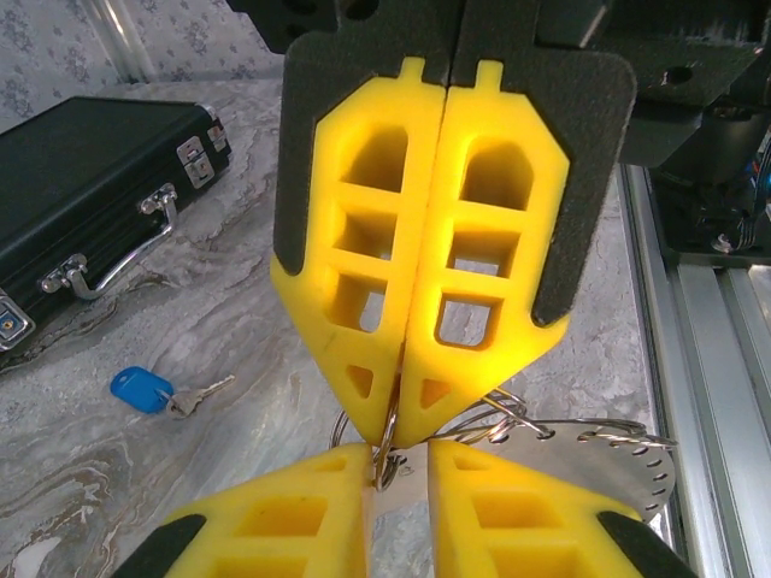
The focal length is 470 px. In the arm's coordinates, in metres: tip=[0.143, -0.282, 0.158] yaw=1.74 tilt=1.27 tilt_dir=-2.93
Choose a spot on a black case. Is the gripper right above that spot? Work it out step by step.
Black case: at (92, 167)
Where the gripper would land: (398, 467)
Offset right in the image ≈ -0.252 m
Offset up in the image ≈ 0.290 m
Image right, in the arm's axes = (cos(yaw), sin(yaw)) = (cos(1.74), sin(1.74)) = (-0.168, 0.986)
Image up, in the arm's axes = (-sin(yaw), cos(yaw)) = (-0.986, -0.168)
Move = offset right · image right + offset up · image up = -0.252 · (-0.168, 0.986) + 0.290 · (-0.986, -0.168) = (-0.244, -0.297) m
New position = tip + move = (0.143, -0.282) + (-0.244, -0.297) = (-0.101, -0.579) m
Distance to move = √((-0.244)² + (-0.297)²) = 0.384 m
Lined up (within 0.02 m)? 0.384 ≥ 0.02, so no
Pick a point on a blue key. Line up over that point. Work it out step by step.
Blue key: at (137, 385)
Where the gripper would land: (398, 467)
Offset right in the image ≈ -0.179 m
Offset up in the image ≈ 0.125 m
Image right, in the arm's axes = (cos(yaw), sin(yaw)) = (cos(1.74), sin(1.74)) = (-0.168, 0.986)
Image up, in the arm's axes = (-sin(yaw), cos(yaw)) = (-0.986, -0.168)
Move = offset right · image right + offset up · image up = -0.179 · (-0.168, 0.986) + 0.125 · (-0.986, -0.168) = (-0.093, -0.197) m
New position = tip + move = (0.143, -0.282) + (-0.093, -0.197) = (0.050, -0.479) m
Distance to move = √((-0.093)² + (-0.197)²) = 0.218 m
Lined up to begin with (within 0.02 m)? 0.218 ≥ 0.02, so no
